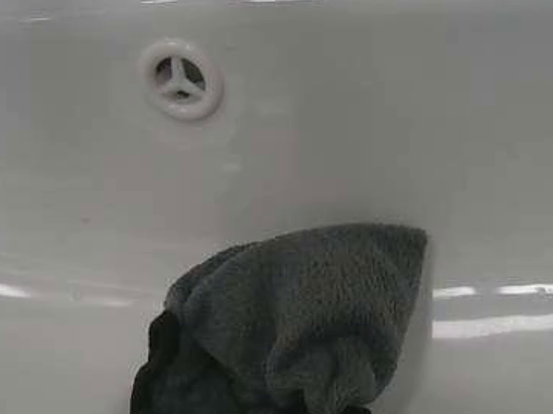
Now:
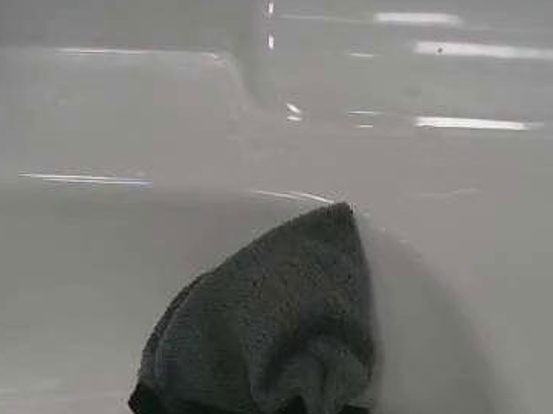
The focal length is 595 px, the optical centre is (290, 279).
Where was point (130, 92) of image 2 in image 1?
out of view
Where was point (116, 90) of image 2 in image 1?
out of view
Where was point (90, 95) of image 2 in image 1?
out of view
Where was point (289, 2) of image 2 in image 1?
out of view
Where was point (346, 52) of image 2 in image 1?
out of view
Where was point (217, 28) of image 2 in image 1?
out of view
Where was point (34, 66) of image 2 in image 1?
out of view
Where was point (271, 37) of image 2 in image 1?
out of view
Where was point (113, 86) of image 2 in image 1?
out of view
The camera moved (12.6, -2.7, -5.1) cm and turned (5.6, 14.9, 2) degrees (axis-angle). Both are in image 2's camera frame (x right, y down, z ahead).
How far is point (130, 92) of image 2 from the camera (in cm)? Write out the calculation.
Same point in image 1: out of view, so can't triangulate
Estimated depth ≈ 26.1 cm
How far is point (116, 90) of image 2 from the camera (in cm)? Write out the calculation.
Same point in image 1: out of view, so can't triangulate
Estimated depth ≈ 26.2 cm
